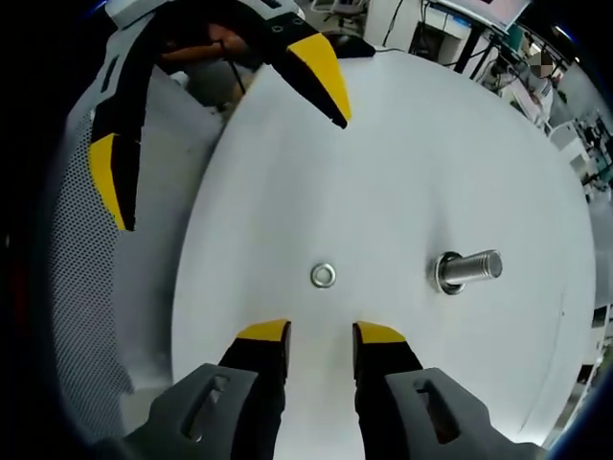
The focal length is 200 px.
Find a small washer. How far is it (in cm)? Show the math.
Location: (322, 268)
Opposite edges: (310, 275), (335, 275)
Size in pixels = 335 - 310 = 25 px
Actual size ≈ 1.9 cm
Depth = focal length · actual size / size in pixels = 200 · 1.9 / 25 = 15.2 cm
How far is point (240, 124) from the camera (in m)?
0.191
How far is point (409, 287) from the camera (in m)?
0.146
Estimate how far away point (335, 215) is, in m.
0.161
